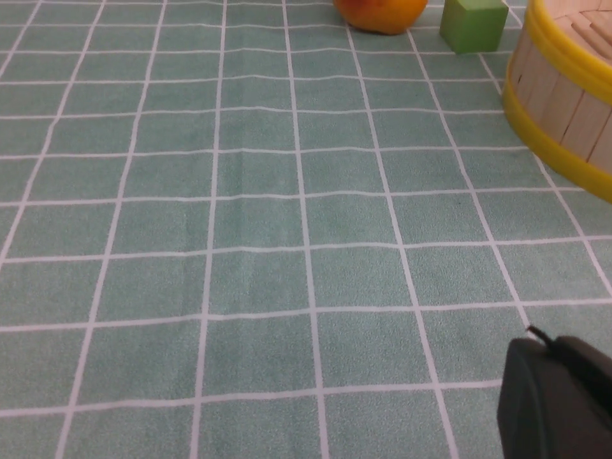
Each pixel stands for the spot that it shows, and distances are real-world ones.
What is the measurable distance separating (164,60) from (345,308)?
9.70 inches

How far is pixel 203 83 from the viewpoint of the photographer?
0.389m

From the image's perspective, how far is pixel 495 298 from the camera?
0.266 m

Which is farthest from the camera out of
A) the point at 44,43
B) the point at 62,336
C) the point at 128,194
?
the point at 44,43

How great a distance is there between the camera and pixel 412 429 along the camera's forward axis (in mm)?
219

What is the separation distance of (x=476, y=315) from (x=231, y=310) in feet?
0.362

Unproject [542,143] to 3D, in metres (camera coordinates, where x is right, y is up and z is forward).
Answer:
(0.140, 0.051, 0.339)

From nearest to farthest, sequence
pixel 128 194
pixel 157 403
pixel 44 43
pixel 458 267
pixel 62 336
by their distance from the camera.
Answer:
pixel 157 403
pixel 62 336
pixel 458 267
pixel 128 194
pixel 44 43

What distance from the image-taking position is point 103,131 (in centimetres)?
34.8

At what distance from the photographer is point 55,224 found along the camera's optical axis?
0.292m

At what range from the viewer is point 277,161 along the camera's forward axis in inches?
13.11

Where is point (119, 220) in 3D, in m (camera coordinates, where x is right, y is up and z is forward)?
(-0.094, 0.004, 0.294)

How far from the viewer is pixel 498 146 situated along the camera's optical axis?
0.350m

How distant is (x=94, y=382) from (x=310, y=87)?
241 mm

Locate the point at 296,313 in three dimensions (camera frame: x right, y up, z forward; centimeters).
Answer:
(-0.4, -3.7, 25.6)

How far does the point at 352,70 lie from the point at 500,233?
172 mm

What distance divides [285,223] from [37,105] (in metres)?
0.186

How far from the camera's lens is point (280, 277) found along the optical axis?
27.0 centimetres

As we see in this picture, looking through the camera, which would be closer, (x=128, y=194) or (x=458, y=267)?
(x=458, y=267)

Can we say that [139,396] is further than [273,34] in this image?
No

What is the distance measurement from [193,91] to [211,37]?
7.6 cm

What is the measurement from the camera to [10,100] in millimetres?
369

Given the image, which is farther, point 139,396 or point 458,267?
point 458,267
